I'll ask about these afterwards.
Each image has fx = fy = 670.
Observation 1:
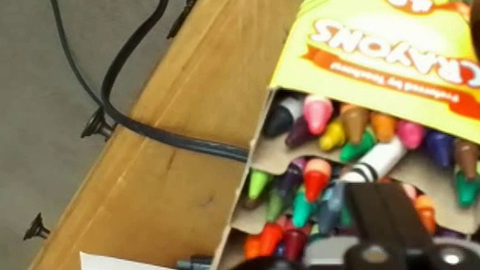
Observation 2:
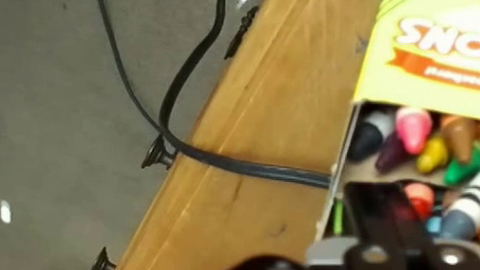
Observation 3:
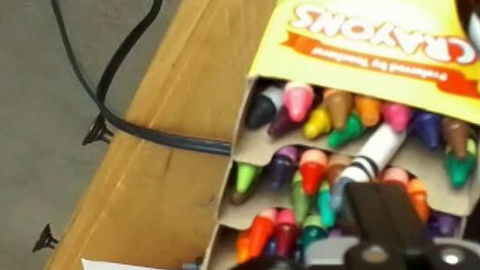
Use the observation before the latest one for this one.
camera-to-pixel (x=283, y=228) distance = 13.9 inches
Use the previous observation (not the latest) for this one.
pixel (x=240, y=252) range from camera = 14.9 inches
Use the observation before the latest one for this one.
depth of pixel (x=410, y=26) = 7.7 inches
